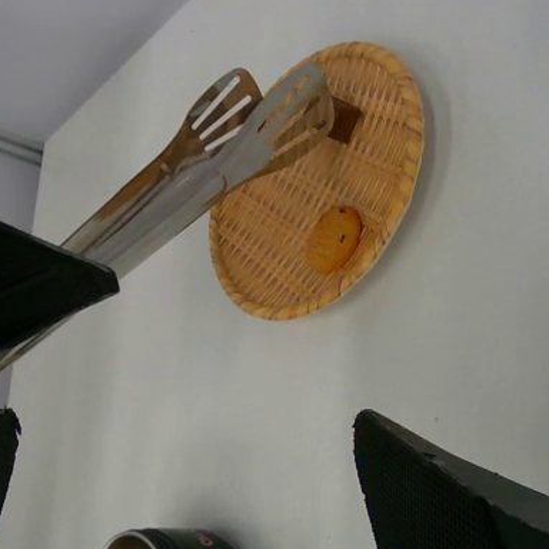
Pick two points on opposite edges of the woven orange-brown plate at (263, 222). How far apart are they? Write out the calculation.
Actual size ≈ 17.1 cm
Opposite edges: (251, 314), (395, 55)
Size in pixels = √((395 - 251)² + (314 - 55)²) = 296 px
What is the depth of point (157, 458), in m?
0.48
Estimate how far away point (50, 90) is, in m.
0.78
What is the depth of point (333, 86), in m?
0.35
